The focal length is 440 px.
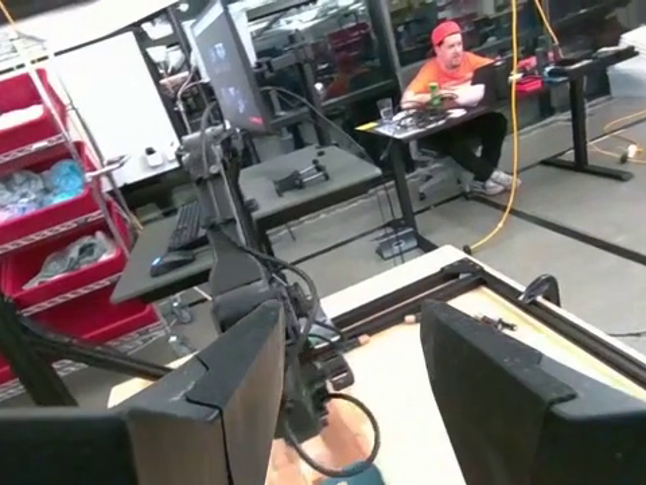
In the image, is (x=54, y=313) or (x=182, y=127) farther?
(x=182, y=127)

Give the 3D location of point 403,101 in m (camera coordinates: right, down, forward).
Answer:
(0.506, -0.890, 2.764)

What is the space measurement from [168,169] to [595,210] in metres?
2.793

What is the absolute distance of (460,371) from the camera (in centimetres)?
8.3

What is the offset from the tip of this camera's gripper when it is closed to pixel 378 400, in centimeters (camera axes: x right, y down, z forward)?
(7.1, 21.0, 52.1)

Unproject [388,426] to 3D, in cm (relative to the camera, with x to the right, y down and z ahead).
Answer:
(8.7, 24.6, 58.3)

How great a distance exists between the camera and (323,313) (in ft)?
2.772

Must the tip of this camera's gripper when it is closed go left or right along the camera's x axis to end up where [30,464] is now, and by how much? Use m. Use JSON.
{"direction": "left", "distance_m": 0.033}

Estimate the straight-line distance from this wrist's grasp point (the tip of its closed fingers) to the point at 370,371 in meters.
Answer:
0.614

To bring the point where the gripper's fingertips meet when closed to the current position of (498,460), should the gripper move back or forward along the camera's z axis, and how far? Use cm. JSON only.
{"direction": "back", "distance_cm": 3.9}

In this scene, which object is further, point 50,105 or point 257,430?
point 50,105

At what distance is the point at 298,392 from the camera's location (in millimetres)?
452

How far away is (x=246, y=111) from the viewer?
1145 mm

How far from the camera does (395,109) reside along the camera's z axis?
297.3 cm

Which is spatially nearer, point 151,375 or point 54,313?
point 151,375

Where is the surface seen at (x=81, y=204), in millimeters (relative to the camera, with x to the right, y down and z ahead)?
(-1192, -189, 2131)

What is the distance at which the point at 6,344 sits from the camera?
59.5cm

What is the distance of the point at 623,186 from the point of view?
285.4 centimetres

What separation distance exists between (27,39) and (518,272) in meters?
2.917

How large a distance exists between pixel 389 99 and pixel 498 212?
110.4cm

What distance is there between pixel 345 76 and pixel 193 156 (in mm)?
3327

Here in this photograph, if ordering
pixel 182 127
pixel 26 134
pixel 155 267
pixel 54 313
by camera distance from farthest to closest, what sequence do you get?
1. pixel 182 127
2. pixel 54 313
3. pixel 26 134
4. pixel 155 267

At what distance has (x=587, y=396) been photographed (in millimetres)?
61

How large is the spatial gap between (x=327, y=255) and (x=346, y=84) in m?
1.472

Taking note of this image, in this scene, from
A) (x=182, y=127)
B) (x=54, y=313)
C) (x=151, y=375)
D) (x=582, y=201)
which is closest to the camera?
(x=151, y=375)

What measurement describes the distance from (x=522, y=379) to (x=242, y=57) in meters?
1.086

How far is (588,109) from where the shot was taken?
172.20 inches
